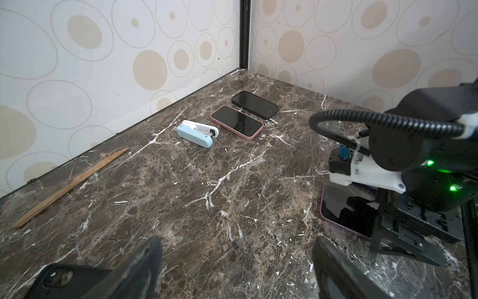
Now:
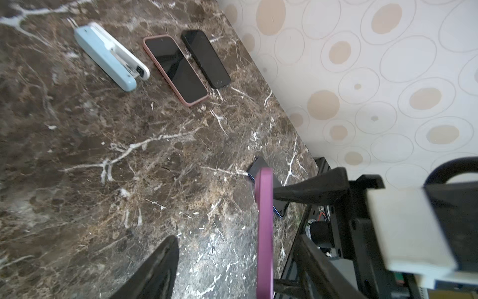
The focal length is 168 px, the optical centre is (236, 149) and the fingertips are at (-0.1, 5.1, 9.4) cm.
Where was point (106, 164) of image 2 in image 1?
[207, 196]
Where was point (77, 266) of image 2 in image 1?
[205, 274]
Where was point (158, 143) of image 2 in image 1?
[237, 172]
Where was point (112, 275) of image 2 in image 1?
[231, 282]
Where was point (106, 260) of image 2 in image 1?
[224, 269]
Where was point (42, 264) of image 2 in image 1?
[184, 272]
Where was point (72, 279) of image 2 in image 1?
[203, 284]
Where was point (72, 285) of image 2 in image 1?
[205, 290]
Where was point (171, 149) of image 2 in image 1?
[248, 173]
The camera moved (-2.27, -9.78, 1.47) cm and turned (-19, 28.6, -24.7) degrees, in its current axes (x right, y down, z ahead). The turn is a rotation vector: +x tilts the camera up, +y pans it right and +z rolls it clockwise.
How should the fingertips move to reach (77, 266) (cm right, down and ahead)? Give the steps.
In image 1: (205, 274)
Lens distortion: small
With the camera's turn undone = (205, 274) rotated by (19, -28.6, 24.7) degrees = (67, 183)
Shift in y = 183 − 266 = -83 px
Pixels from centre = 183 − 149 = 34 px
Depth = (focal length × move down − pixels from centre × move ahead) / shift = (168 × (-9.78) − 34 × 1.47) / (-83) = (-1643.04 − 49.98) / (-83) = -1693.02 / (-83) = 20.4 cm
Right of the camera ≈ -19.5 cm
Down from the camera ≈ 13.4 cm
Offset = (right, down, depth) − fingertips = (-19.5, 13.4, 20.4) − (-0.1, 5.1, 9.4) = (-19.4, 8.3, 11.0) cm
Between the fingers? no
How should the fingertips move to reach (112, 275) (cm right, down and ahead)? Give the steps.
In image 1: (231, 282)
Lens distortion: small
With the camera's turn undone = (231, 282) rotated by (19, -28.6, 24.7) degrees = (100, 195)
Shift in y = 195 − 275 = -80 px
Pixels from centre = 195 − 149 = 46 px
Depth = (focal length × move down − pixels from centre × move ahead) / shift = (168 × (-9.78) − 46 × 1.47) / (-80) = (-1643.04 − 67.62) / (-80) = -1710.66 / (-80) = 21.4 cm
Right of the camera ≈ -15.8 cm
Down from the camera ≈ 15.1 cm
Offset = (right, down, depth) − fingertips = (-15.8, 15.1, 21.4) − (-0.1, 5.1, 9.4) = (-15.7, 10.0, 12.0) cm
Between the fingers? no
